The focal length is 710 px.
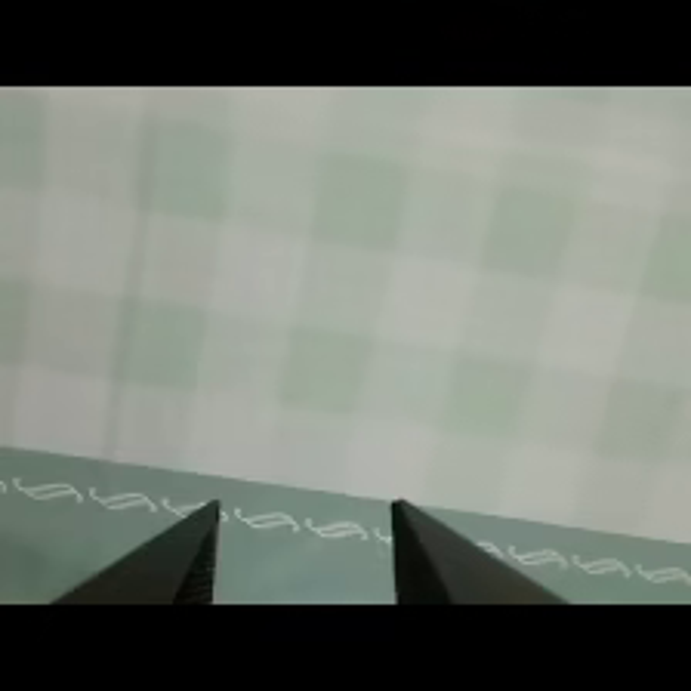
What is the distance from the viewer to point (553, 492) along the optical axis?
363 mm

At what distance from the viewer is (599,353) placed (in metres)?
0.349

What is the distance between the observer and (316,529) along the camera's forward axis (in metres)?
0.358

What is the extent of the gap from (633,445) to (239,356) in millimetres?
206

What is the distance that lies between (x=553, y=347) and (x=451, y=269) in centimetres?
6.5

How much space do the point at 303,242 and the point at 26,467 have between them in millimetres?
172

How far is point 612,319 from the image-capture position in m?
0.346

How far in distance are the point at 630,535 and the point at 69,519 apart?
0.946ft

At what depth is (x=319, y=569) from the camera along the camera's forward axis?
0.362 metres

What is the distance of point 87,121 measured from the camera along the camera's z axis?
310 mm

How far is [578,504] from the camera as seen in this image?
36.5 centimetres

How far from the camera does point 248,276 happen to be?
330 millimetres

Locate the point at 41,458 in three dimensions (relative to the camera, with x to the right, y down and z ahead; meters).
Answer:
(-0.125, 0.036, 0.342)

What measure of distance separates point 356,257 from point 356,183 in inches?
1.32

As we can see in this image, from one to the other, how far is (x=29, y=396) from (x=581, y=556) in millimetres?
290

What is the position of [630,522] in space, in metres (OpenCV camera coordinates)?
(0.172, 0.073, 0.370)

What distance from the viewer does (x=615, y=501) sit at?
1.204 ft

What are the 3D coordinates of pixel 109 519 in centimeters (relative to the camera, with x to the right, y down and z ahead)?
(-9.4, 6.7, 35.1)
